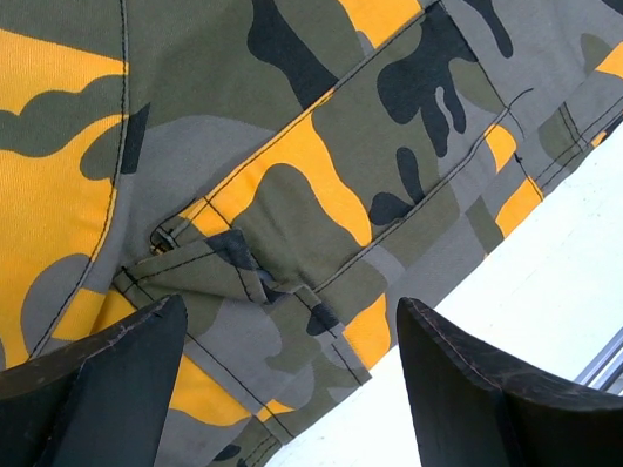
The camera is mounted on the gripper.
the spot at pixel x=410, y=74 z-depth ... 247 mm
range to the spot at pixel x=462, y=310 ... 284 mm
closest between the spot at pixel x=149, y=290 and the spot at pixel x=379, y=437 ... The spot at pixel x=149, y=290
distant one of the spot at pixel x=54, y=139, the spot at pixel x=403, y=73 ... The spot at pixel x=403, y=73
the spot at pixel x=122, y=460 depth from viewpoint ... 99 mm
